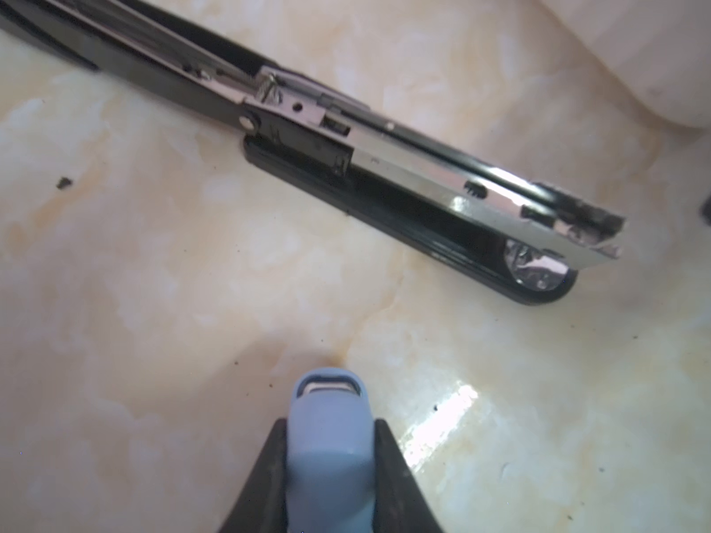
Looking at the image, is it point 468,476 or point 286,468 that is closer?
point 286,468

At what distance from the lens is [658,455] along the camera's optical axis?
13.9 centimetres

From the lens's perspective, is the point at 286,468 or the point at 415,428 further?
the point at 415,428

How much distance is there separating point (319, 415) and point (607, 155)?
0.176 m

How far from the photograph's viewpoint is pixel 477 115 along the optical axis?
5.91 inches

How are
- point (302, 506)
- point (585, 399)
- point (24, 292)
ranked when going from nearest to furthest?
point (302, 506), point (24, 292), point (585, 399)

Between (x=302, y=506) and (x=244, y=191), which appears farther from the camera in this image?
(x=244, y=191)

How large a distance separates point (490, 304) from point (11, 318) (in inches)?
7.85

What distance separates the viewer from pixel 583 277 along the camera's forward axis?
0.477ft

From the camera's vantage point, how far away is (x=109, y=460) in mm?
106

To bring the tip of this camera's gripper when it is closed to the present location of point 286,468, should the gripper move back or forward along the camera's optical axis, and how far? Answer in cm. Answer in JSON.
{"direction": "back", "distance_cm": 1.9}

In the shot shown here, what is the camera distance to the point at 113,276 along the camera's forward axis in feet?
0.379

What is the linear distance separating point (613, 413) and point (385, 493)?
0.409ft

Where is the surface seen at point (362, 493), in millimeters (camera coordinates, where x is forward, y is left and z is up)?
(75, -1, -53)

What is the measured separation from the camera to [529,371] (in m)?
0.136

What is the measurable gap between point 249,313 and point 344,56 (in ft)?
0.403

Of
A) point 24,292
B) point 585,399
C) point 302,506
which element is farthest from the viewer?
point 585,399

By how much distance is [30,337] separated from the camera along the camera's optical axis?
0.353 ft

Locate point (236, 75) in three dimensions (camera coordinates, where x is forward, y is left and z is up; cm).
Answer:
(10.8, 4.5, 6.7)

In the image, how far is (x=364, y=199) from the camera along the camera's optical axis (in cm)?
12.8

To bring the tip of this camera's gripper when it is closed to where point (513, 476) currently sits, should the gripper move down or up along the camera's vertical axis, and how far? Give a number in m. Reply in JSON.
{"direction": "down", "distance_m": 0.030}

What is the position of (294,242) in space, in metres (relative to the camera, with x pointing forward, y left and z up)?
(0.129, 0.027, 0.010)

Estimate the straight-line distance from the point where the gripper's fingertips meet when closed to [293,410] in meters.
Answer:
0.017

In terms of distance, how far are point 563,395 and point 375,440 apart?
9.9 centimetres

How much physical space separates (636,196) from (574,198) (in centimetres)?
7.2

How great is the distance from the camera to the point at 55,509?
102 mm

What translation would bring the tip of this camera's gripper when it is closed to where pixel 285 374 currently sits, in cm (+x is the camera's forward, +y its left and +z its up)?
(2.7, 2.0, 0.9)
